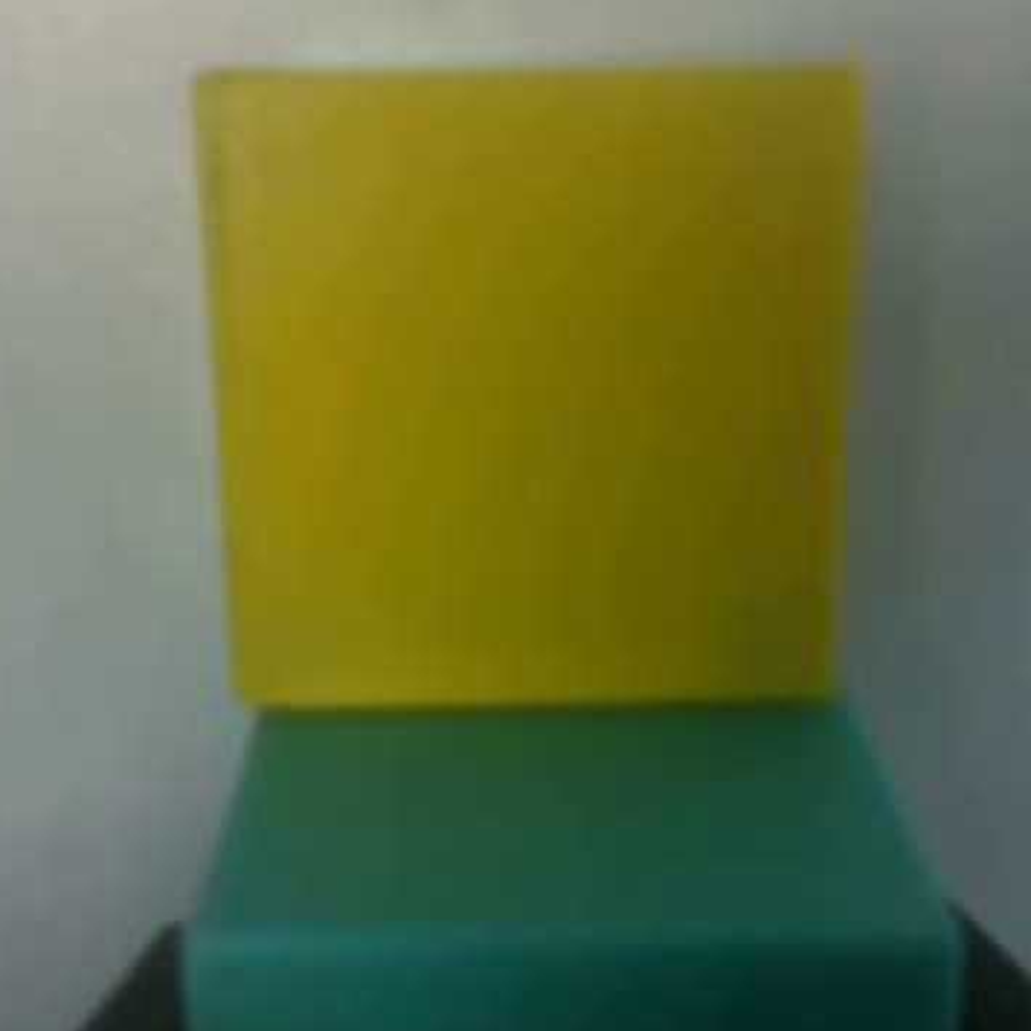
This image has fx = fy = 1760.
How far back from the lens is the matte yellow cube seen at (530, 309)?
10.8 cm
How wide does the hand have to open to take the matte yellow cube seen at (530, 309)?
3.9 cm
